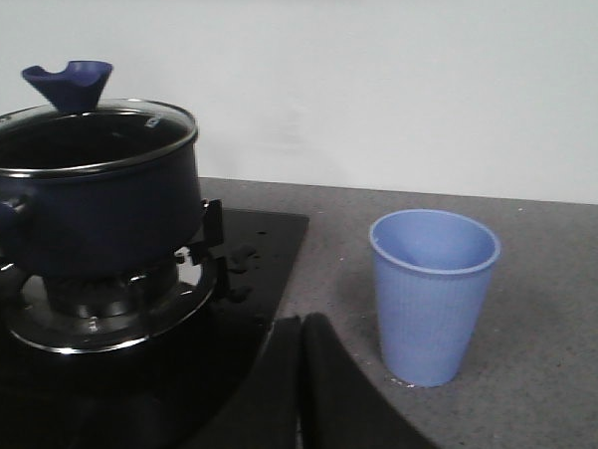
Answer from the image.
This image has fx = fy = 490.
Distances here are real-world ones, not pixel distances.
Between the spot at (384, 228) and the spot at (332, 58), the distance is 30 centimetres.
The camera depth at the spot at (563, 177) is 59 centimetres.
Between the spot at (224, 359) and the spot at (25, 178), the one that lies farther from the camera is the spot at (224, 359).
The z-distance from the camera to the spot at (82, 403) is 32 centimetres.
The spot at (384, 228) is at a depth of 33 centimetres.
